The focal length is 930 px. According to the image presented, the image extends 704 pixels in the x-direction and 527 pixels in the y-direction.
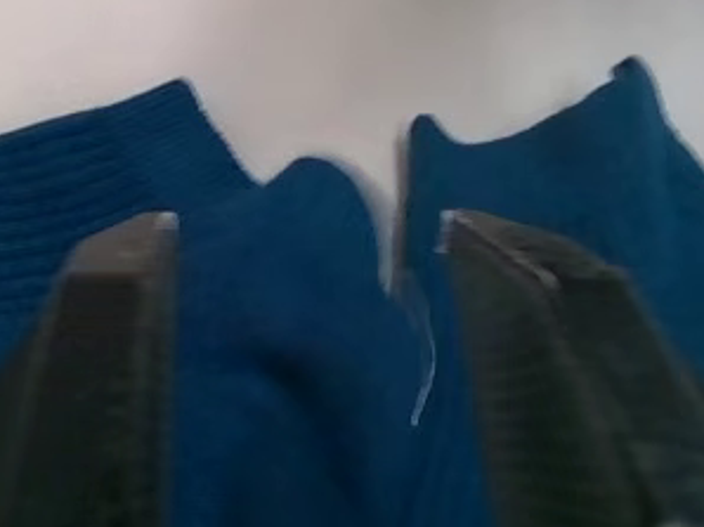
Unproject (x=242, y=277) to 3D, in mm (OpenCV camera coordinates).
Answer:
(-18, 2, 156)

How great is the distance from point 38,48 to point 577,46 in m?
0.133

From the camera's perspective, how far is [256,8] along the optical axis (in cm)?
21.3

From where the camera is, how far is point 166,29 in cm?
20.0

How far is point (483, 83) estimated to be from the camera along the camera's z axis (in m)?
0.219

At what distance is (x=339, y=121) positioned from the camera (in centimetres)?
19.7

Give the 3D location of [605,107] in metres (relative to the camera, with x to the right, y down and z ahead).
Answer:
(0.055, -0.034, 0.211)

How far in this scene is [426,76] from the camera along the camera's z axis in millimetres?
215

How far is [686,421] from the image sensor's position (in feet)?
0.222

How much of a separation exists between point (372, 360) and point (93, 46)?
91mm

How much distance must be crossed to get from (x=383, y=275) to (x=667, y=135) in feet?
0.273

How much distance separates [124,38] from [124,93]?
0.69 inches

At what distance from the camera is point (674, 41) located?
0.252m

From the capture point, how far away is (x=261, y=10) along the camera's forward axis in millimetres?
213

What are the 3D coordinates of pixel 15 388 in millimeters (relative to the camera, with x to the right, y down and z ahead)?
(-24, 9, 66)

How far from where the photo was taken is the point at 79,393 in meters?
0.065
